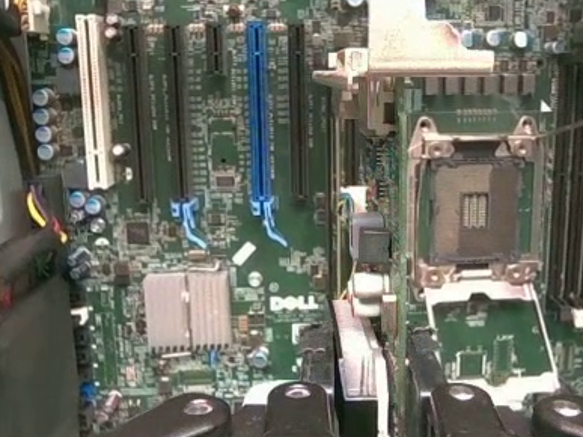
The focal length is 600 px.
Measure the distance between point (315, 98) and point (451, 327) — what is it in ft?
0.495

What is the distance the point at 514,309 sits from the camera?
336 millimetres

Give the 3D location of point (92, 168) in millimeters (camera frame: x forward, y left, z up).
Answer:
(301, 98, 25)

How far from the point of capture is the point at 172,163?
12.32 inches

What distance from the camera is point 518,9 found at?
0.296 metres

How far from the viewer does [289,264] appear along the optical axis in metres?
0.328

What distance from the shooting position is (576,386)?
0.348m

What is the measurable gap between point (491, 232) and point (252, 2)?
0.584 feet

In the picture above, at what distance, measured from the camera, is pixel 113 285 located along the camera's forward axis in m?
0.329

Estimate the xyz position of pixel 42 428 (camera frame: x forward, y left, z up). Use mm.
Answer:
(281, 112, -94)

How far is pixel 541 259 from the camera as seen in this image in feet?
1.071

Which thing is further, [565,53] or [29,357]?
[565,53]

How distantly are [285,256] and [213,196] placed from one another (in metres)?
0.051

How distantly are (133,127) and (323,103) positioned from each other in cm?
9.8

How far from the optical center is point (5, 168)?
29.4 cm

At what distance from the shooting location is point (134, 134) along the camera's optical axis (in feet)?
1.003

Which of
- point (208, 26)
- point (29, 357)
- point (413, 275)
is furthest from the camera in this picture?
point (413, 275)

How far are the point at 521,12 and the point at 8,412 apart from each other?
30.1 cm

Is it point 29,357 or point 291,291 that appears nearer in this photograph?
point 29,357

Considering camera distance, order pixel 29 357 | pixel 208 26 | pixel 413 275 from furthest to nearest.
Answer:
1. pixel 413 275
2. pixel 208 26
3. pixel 29 357

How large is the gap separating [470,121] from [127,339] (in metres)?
0.221

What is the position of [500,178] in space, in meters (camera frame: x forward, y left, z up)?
(0.316, -0.114, 0.022)
